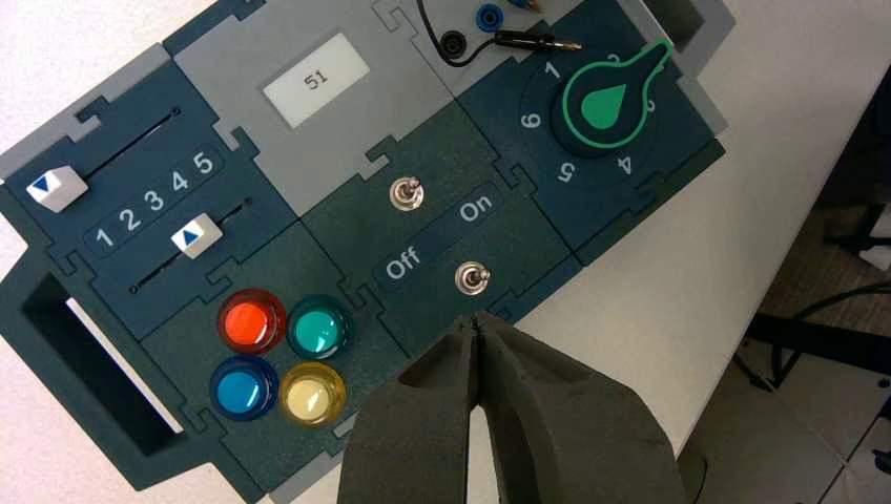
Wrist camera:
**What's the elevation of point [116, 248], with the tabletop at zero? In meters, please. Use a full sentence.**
Measured up from the tabletop, point [116, 248] is at 0.085 m.

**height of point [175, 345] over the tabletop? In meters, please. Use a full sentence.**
Relative to the tabletop, the height of point [175, 345] is 0.085 m.

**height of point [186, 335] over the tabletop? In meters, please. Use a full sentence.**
Measured up from the tabletop, point [186, 335] is at 0.085 m.

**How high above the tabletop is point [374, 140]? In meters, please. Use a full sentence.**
Point [374, 140] is 0.084 m above the tabletop.

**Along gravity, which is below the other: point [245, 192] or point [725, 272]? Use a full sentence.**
The one that's lower is point [725, 272].

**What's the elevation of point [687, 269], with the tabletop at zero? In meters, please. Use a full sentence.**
Point [687, 269] is 0.000 m above the tabletop.

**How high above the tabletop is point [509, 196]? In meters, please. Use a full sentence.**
Relative to the tabletop, the height of point [509, 196] is 0.085 m.

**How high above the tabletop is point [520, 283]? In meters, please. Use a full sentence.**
Point [520, 283] is 0.085 m above the tabletop.

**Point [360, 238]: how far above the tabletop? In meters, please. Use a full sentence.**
Measured up from the tabletop, point [360, 238] is at 0.085 m.

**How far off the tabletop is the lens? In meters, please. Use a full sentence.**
The camera is 0.316 m above the tabletop.

